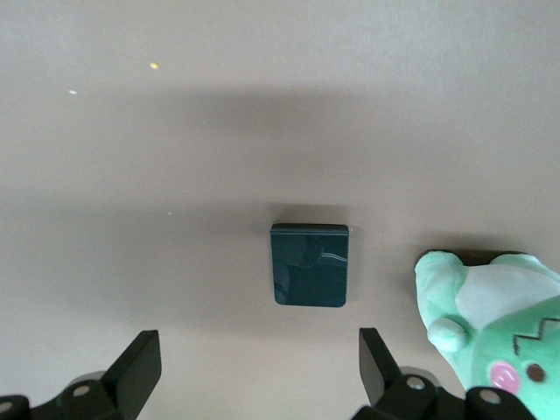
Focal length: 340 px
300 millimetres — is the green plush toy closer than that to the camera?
Yes.
